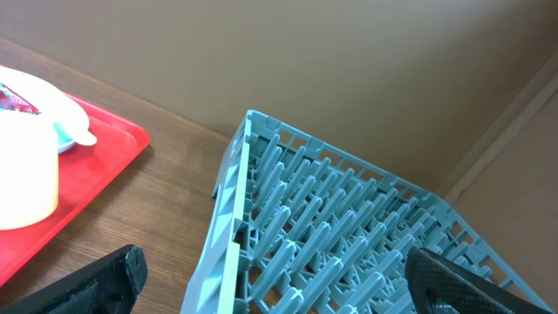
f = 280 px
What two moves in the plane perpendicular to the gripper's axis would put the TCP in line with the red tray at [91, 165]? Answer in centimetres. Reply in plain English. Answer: In gripper coordinates, pointing the fingers straight at the red tray at [91, 165] calls for a shift of 23.5 cm to the left and 8.7 cm down.
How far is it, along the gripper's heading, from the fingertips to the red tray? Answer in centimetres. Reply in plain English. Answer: In the gripper's forward direction, the gap from the tips to the red tray measures 24.5 cm.
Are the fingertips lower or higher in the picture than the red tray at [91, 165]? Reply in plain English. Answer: In the picture, the fingertips appear lower than the red tray at [91, 165].
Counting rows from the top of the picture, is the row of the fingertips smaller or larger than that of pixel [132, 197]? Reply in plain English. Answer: The row number is larger for the fingertips.
